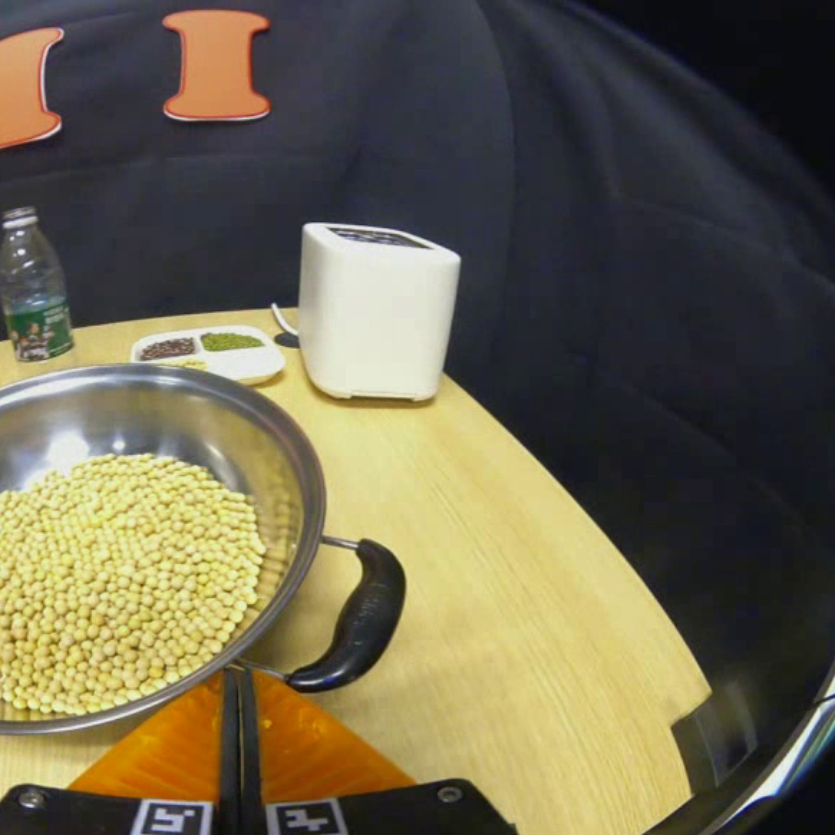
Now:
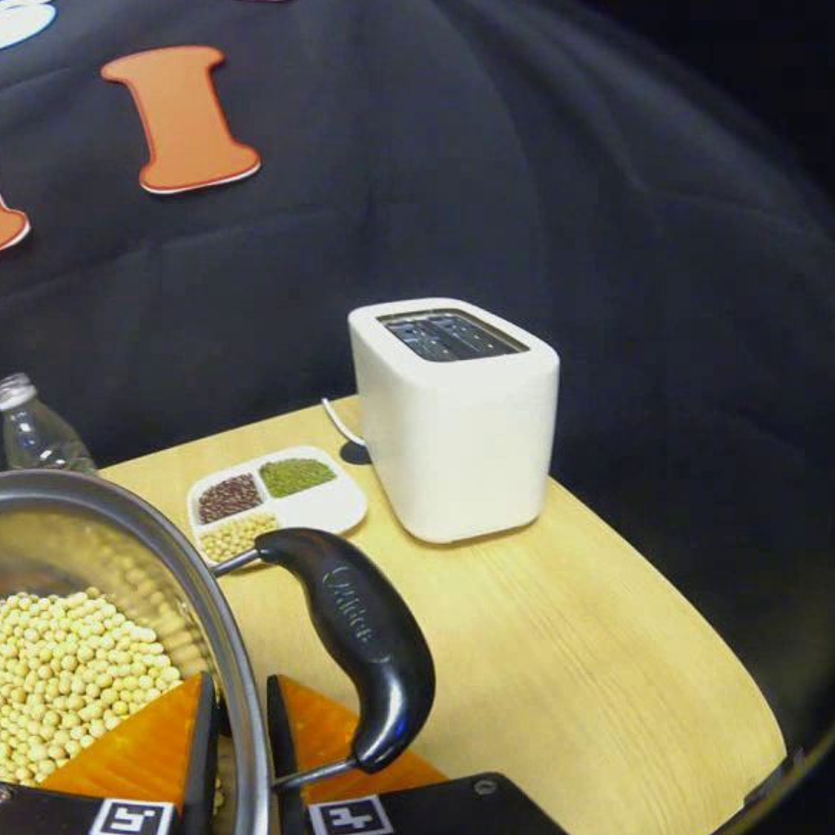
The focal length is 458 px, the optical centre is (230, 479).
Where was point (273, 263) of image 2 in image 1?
[258, 189]
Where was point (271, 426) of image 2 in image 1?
[221, 316]
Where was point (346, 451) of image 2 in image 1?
[280, 337]
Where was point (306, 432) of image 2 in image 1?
[249, 321]
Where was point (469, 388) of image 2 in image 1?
[381, 267]
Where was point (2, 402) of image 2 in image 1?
[8, 222]
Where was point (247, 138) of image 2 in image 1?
[265, 90]
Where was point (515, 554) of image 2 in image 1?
[412, 425]
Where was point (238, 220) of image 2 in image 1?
[237, 151]
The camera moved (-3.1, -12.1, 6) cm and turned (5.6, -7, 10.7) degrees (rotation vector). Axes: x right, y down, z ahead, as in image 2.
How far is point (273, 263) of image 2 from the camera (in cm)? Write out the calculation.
Match in image 1: (258, 189)
Lens distortion: too large to triangulate
Depth by eye ≈ 54.2 cm
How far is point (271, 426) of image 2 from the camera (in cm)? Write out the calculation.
Match in image 1: (221, 316)
Lens distortion: too large to triangulate
Depth by eye ≈ 57.2 cm
